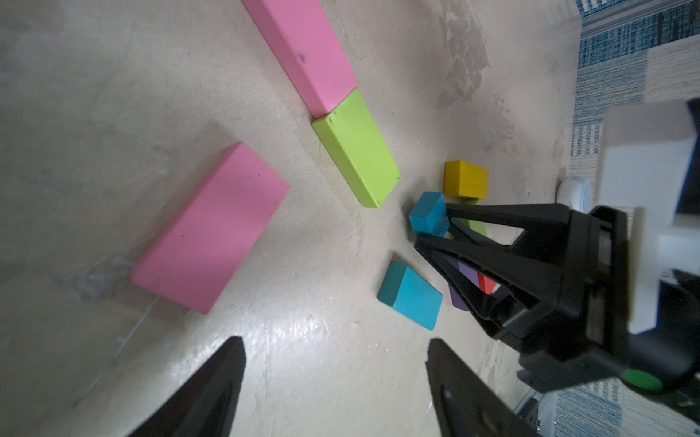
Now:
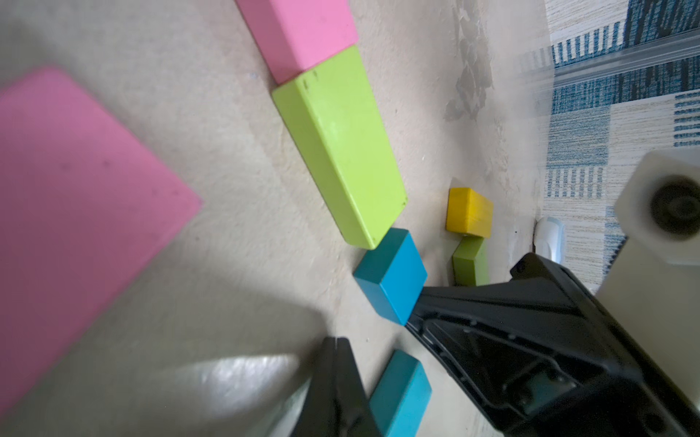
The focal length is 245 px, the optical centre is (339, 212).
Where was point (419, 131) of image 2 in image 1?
[413, 123]
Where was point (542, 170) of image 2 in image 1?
[567, 129]
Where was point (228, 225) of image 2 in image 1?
[297, 199]
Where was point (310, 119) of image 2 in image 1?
[334, 137]
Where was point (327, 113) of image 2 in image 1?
[343, 132]
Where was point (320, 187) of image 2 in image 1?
[342, 173]
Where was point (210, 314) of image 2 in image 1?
[292, 244]
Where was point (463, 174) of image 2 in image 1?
[458, 149]
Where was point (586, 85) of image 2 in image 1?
[620, 30]
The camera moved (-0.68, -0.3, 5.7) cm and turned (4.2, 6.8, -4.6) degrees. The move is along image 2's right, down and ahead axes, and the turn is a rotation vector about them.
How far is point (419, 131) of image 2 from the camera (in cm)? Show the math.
Same point in image 1: (413, 123)
Lens distortion: small
With the camera's turn undone = (413, 123) rotated by (-4.2, -6.8, 4.6) degrees = (387, 150)
Disparity in x = 387 − 419 = -32 px
Pixels from centre = 387 − 339 = 48 px
Depth = (focal length × move right − pixels from centre × move ahead) ÷ disparity = (245 × (-0.68) − 48 × 5.7) ÷ (-32) = (-166.6 − 273.6) ÷ (-32) = -440.2 ÷ (-32) = 13.8 cm
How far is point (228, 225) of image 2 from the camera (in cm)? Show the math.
Same point in image 1: (297, 199)
Lens distortion: small
With the camera's turn undone = (297, 199) rotated by (-4.2, -6.8, 4.6) degrees = (267, 212)
Disparity in x = 267 − 228 = 39 px
Pixels from centre = 267 − 339 = -72 px
Depth = (focal length × move right − pixels from centre × move ahead) ÷ disparity = (245 × (-0.68) − (-72) × 5.7) ÷ 39 = (-166.6 − (-410.4)) ÷ 39 = 243.8 ÷ 39 = 6.3 cm
